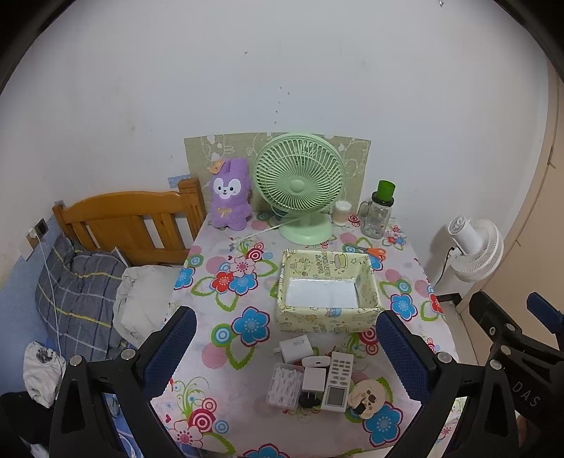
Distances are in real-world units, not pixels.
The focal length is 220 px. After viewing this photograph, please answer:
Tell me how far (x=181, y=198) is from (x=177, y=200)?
2.2cm

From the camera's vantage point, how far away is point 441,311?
0.456 meters

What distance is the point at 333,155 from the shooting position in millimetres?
432

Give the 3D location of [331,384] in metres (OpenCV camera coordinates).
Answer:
(0.084, 0.249, 0.327)

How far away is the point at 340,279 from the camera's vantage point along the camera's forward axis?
52.5 centimetres

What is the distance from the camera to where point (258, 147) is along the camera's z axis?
0.625 metres

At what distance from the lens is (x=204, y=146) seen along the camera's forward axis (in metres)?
0.610

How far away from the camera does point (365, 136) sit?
59.1cm

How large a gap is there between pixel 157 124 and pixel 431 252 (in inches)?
51.24

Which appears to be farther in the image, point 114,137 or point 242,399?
point 114,137

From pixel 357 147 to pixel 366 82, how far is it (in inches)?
8.78

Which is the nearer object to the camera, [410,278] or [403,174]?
[410,278]

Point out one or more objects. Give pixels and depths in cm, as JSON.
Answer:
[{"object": "floral-clothed table", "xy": [219, 331], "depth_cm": 43.4}, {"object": "white square charger", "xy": [294, 348], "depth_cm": 38.8}, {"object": "yellow cartoon-printed open box", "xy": [328, 296], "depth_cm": 49.7}, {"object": "screen", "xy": [336, 397], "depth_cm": 30.5}, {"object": "round cream skull-faced disc", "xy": [367, 398], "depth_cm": 31.0}, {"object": "white oval gadget", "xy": [316, 361], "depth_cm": 35.0}]

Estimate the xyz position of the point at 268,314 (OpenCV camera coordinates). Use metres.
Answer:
(-0.036, 0.153, 0.472)

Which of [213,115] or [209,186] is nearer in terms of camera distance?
[213,115]

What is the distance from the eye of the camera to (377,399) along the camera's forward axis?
1.014 ft

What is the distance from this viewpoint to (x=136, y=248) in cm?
85.9

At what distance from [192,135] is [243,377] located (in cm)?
68.2
